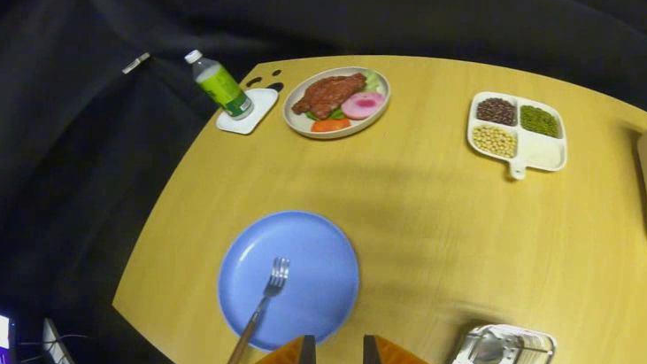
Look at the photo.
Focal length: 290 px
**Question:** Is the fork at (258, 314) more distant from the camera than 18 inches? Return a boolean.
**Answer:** False

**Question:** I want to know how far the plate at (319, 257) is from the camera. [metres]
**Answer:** 0.367 metres

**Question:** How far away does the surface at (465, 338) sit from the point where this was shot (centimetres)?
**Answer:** 24.9 centimetres

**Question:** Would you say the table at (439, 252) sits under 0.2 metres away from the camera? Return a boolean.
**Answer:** False

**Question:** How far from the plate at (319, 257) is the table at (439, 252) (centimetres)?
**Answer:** 15.4 centimetres

